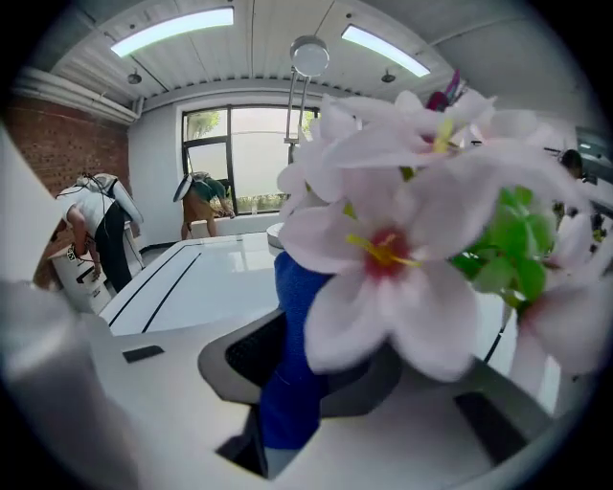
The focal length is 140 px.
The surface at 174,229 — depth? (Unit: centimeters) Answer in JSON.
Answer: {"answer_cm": 218.2}
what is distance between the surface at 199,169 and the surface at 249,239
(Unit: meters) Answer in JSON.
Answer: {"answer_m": 3.000}
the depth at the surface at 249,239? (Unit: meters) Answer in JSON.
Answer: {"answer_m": 0.389}
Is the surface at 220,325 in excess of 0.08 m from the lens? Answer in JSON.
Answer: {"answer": true}
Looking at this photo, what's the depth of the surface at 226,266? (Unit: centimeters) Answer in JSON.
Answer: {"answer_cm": 25.5}
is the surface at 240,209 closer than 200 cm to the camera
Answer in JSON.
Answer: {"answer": false}
